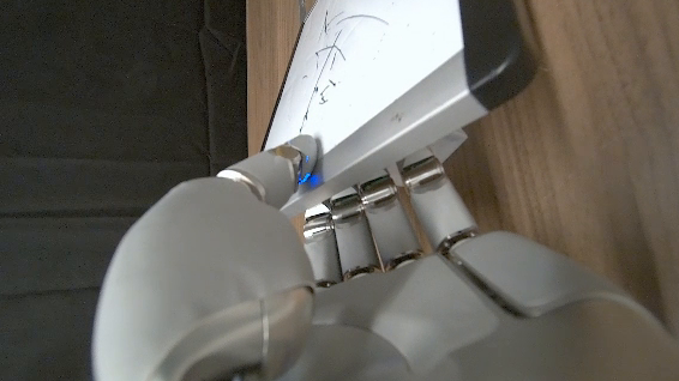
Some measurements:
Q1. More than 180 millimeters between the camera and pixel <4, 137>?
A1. yes

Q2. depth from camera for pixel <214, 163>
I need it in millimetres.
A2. around 544 millimeters

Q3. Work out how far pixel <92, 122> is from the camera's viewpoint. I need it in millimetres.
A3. around 434 millimeters

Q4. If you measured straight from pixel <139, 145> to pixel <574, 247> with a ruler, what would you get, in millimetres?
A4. around 597 millimeters

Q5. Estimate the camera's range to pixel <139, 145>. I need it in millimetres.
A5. around 469 millimeters

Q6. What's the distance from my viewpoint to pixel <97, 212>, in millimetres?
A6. around 407 millimeters

